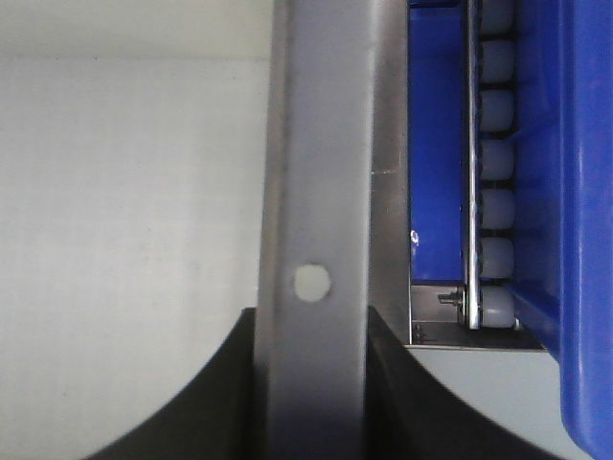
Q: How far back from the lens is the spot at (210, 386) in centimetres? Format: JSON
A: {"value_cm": 8.0}
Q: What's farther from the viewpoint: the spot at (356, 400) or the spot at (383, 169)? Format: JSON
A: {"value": "spot at (383, 169)"}
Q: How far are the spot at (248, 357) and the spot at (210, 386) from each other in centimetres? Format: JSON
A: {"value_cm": 1.1}
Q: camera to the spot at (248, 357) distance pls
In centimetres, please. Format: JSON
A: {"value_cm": 8.9}
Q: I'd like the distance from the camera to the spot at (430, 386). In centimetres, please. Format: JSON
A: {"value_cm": 8.1}
